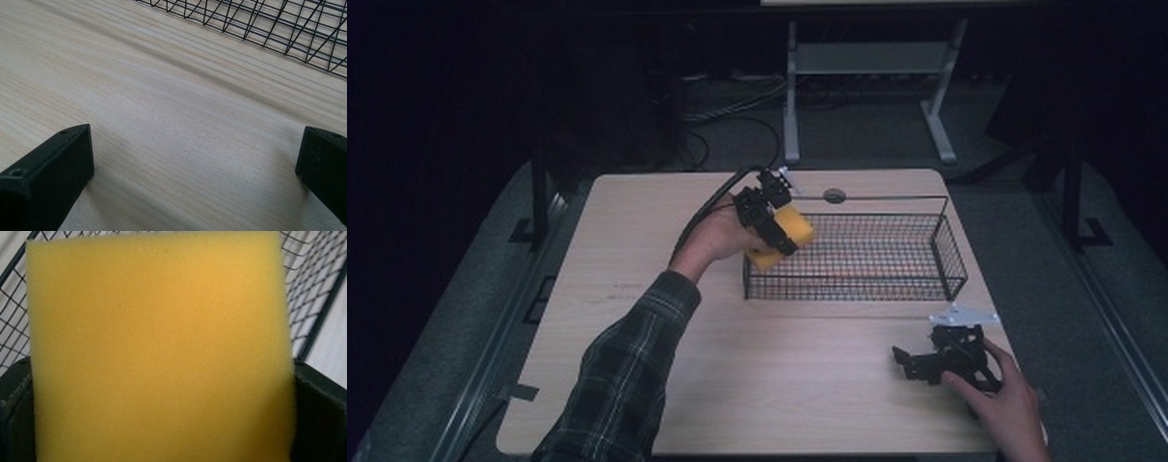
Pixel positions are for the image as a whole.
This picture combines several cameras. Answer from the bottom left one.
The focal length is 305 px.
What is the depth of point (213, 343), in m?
0.079
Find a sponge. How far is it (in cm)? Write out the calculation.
Location: (158, 373)
Edge pixels: (34, 387), (292, 372)
Apparent size = sqrt((292 - 34)**2 + (387 - 372)**2) = 258 px
Physical size ~ 6.9 cm
Distance = focal length * physical size / apparent size = 305 * 6.9 / 258 = 8.2 cm
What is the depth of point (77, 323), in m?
0.078
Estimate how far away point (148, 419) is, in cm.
7.9
